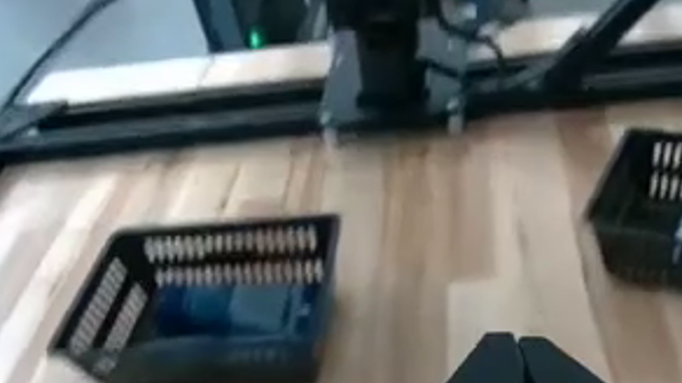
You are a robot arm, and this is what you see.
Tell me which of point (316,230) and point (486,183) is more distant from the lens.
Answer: point (486,183)
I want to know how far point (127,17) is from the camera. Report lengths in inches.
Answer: 141.8
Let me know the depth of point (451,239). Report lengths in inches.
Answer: 20.8
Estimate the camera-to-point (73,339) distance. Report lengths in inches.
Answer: 17.9
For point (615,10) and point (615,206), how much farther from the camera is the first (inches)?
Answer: 4.4
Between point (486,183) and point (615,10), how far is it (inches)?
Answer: 6.8
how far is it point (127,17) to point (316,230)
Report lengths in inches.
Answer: 131.4
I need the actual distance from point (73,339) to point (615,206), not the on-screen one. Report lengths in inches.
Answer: 13.4
